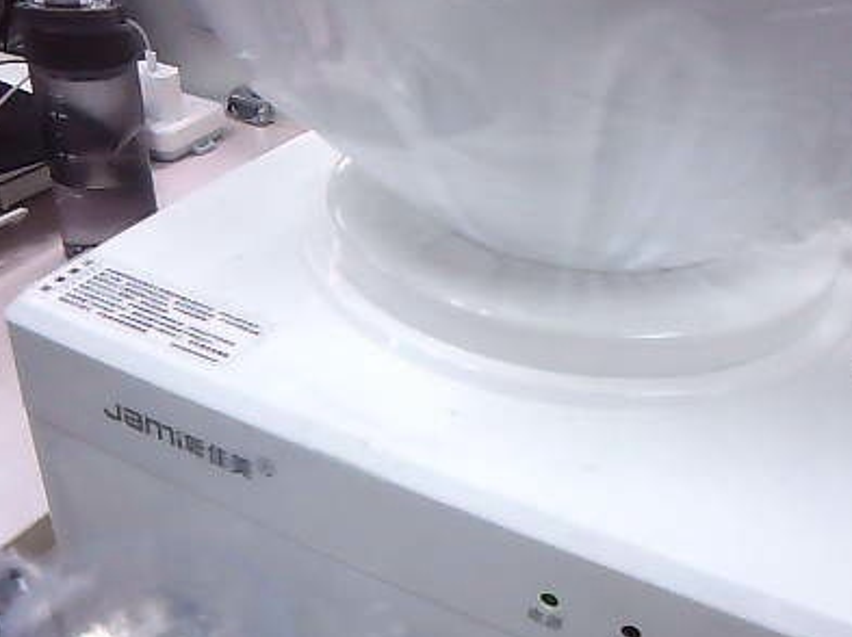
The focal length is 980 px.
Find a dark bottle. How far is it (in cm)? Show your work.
Pixel: (87, 92)
Endpoints: (41, 115), (141, 94)
Span in pixels = √((141 − 41)² + (115 − 94)²) = 102 px
Actual span ≈ 6.6 cm
Depth = focal length × actual span / span in pixels = 980 × 6.6 / 102 = 63.4 cm
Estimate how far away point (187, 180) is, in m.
0.854
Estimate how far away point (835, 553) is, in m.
0.265
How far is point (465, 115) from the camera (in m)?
0.248
